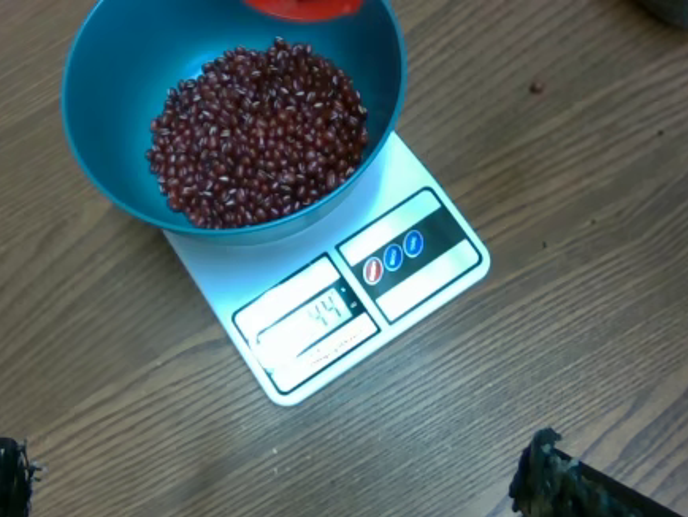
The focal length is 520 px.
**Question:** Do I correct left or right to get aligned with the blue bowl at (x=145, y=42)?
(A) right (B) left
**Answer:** B

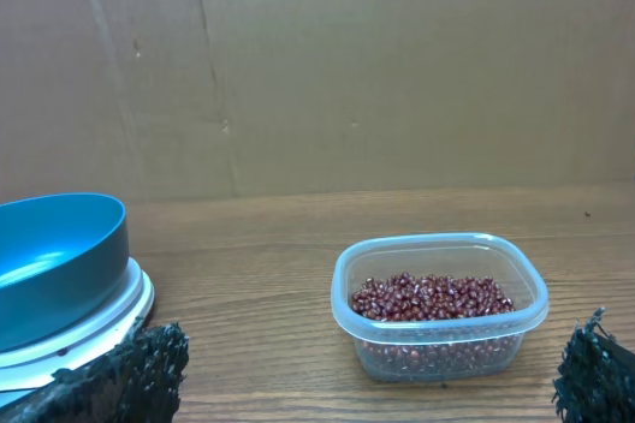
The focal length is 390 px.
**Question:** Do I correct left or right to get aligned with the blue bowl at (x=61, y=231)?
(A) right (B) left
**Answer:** B

